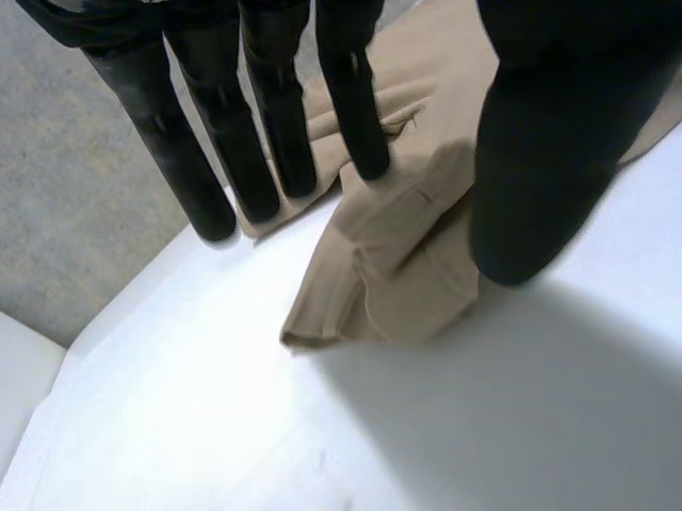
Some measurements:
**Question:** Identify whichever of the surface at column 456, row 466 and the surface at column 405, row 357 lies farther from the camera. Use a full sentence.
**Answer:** Between the surface at column 456, row 466 and the surface at column 405, row 357, the more distant from the lens is the surface at column 405, row 357.

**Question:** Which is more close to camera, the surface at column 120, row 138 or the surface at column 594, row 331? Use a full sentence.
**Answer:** Of the surface at column 594, row 331 and the surface at column 120, row 138, the one nearer the lens is the surface at column 594, row 331.

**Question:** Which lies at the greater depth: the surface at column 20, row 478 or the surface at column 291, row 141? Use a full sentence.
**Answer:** Out of the surface at column 20, row 478 and the surface at column 291, row 141, the one further from the camera is the surface at column 20, row 478.

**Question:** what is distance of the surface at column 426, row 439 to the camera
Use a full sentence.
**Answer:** As far as I can tell, the surface at column 426, row 439 is 0.150 m from the camera.

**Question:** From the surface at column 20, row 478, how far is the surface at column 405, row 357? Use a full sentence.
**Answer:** From the surface at column 20, row 478 to the surface at column 405, row 357 it is 0.388 m.

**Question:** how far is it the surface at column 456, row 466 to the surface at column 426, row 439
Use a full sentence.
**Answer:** The actual distance between the surface at column 456, row 466 and the surface at column 426, row 439 is close to 0.015 m.

